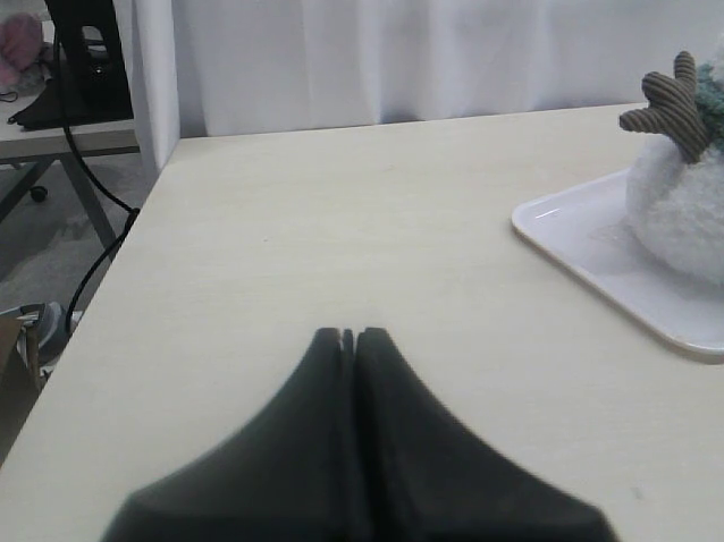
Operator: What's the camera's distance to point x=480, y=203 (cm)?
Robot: 50.7 cm
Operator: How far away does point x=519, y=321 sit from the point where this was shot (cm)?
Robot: 38.0 cm
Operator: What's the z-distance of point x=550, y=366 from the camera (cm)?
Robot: 34.6 cm
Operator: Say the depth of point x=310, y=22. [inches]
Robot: 23.8 in
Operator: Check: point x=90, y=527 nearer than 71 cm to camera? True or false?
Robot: true
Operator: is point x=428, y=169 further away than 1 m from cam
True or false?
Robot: false
